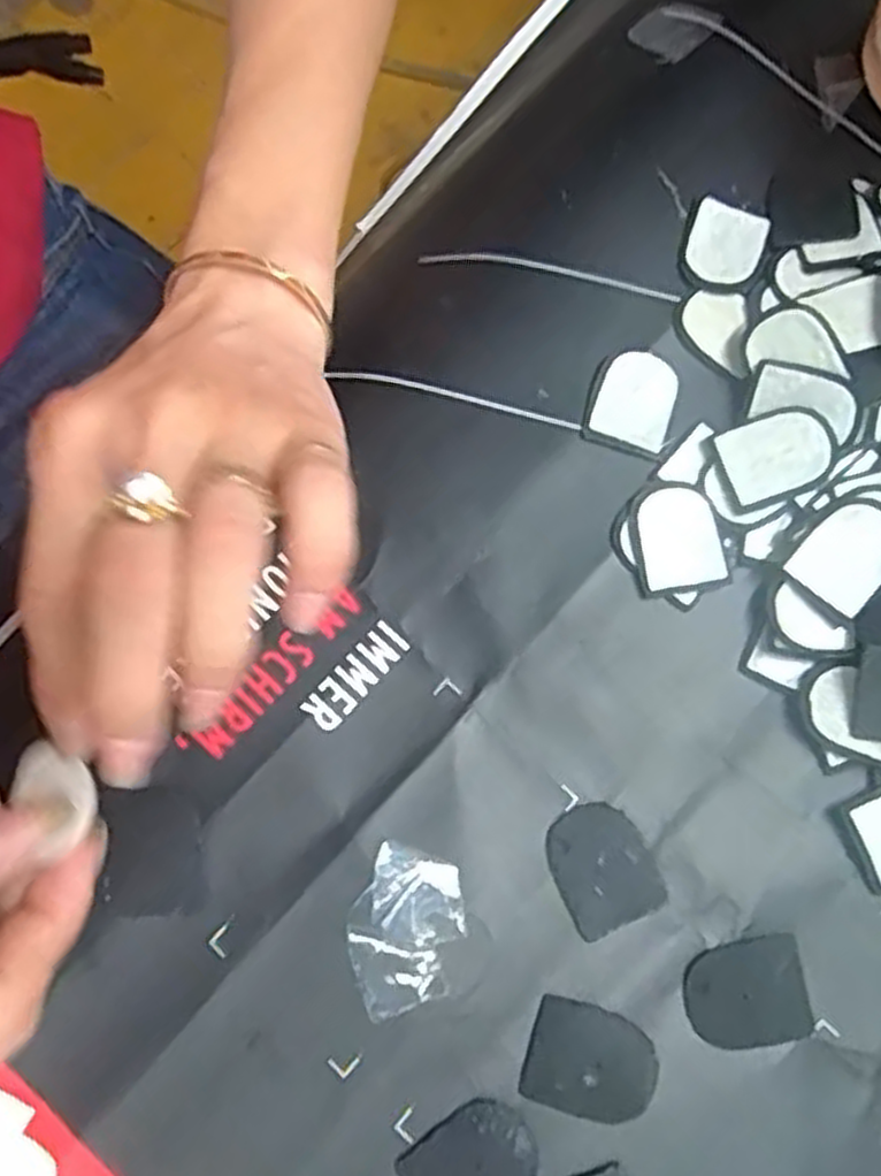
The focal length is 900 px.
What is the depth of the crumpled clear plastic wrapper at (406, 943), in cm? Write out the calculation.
Edge pixels: (435, 856), (375, 1023)
Physical size ≈ 5.0 cm
Size in the image = √((435 - 375)² + (1023 - 856)²) = 177 px
Distance = focal length · physical size / size in the image = 900 · 5.0 / 177 = 25.4 cm
